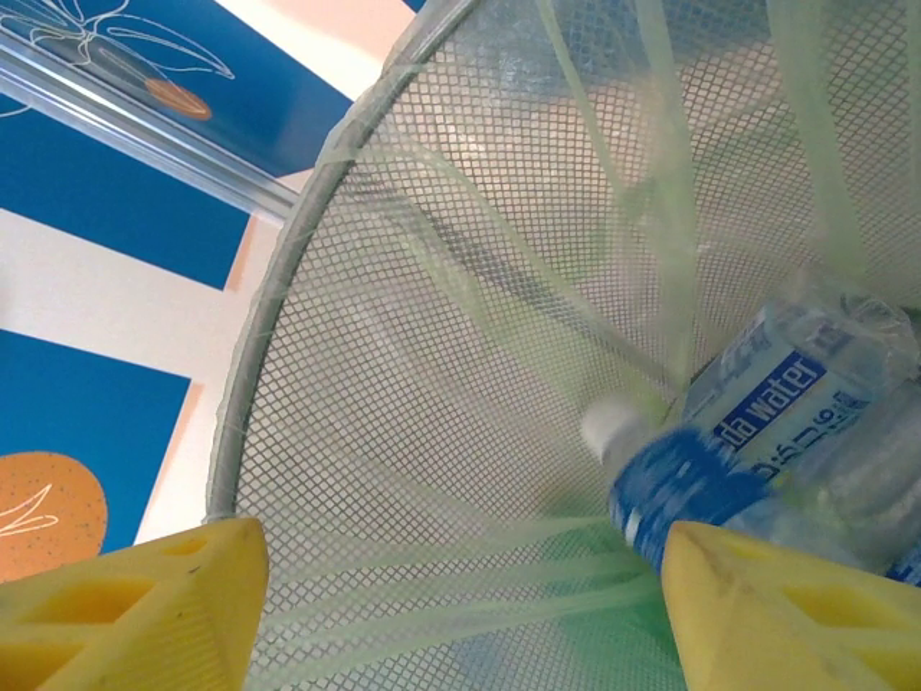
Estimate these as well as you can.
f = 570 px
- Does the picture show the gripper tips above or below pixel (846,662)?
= above
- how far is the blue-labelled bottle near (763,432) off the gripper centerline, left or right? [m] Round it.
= right by 0.14
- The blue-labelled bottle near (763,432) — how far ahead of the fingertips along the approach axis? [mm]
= 155
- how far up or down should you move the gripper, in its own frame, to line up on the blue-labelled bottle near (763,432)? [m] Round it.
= down by 0.09
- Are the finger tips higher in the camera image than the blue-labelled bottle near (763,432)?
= no
